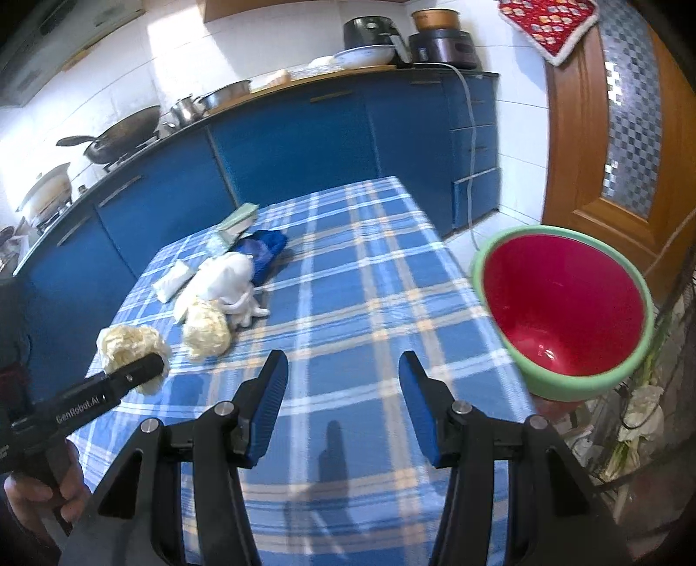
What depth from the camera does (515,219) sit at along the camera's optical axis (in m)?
1.216

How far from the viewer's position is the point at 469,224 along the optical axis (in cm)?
120.6

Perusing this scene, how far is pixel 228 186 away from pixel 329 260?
505mm

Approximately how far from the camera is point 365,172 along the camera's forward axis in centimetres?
82.5

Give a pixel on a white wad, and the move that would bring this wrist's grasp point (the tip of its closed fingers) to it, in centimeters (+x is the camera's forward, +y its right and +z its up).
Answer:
(231,274), offset (10.6, -10.8, 4.9)

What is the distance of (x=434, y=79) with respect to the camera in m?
0.729

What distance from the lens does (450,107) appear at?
82.7 centimetres

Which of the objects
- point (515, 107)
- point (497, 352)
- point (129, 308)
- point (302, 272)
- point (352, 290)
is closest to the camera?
point (497, 352)

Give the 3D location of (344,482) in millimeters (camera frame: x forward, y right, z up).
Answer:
(135, 0, -122)

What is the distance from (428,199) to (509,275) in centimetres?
76.9

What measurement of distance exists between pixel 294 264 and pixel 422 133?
824mm

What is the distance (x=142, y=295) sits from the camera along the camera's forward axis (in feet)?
1.292

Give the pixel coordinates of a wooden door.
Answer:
(609,131)

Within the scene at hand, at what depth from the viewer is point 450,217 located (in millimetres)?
1146

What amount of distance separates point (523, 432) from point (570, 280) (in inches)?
15.17

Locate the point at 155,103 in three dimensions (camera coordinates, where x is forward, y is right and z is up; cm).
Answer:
(70.0, -79.0, 77.1)

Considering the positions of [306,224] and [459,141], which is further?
[459,141]

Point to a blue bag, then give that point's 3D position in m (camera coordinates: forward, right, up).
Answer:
(266, 250), at (0.305, -0.093, 0.044)

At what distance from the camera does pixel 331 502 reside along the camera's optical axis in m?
0.125

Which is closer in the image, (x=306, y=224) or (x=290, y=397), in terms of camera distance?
(x=290, y=397)
